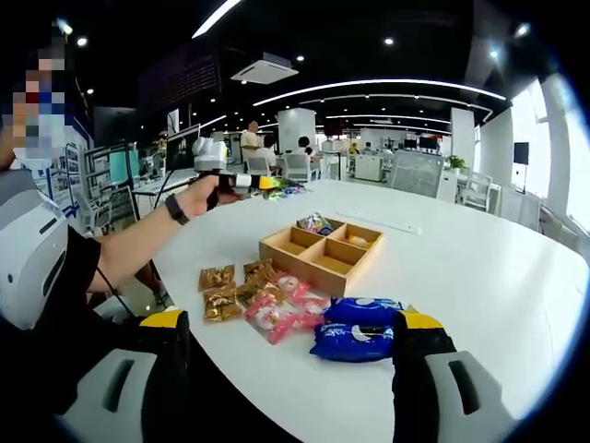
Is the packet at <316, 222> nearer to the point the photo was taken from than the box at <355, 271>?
no

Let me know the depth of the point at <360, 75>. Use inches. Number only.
116.2

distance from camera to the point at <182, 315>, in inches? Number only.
3.5

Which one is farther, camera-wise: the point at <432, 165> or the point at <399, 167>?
point at <399, 167>

